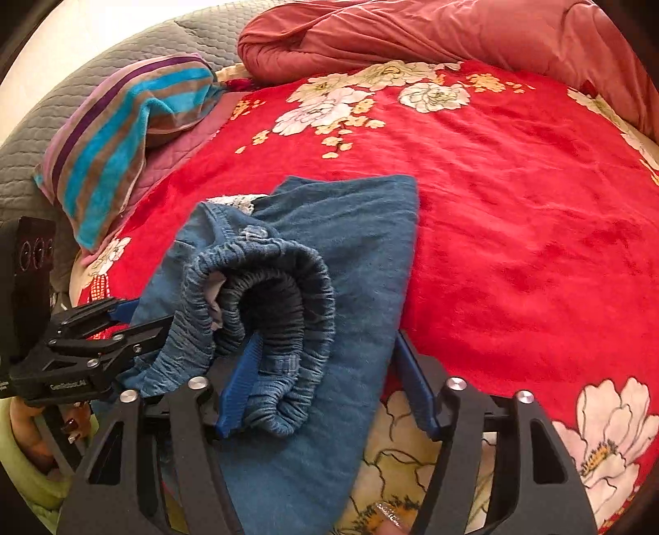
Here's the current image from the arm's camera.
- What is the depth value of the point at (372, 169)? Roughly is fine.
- approximately 0.20 meters
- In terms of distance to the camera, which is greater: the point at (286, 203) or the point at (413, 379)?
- the point at (286, 203)
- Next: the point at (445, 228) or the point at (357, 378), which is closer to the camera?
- the point at (357, 378)
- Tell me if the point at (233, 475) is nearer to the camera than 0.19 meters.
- yes
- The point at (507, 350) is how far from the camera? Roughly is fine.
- approximately 0.09 meters
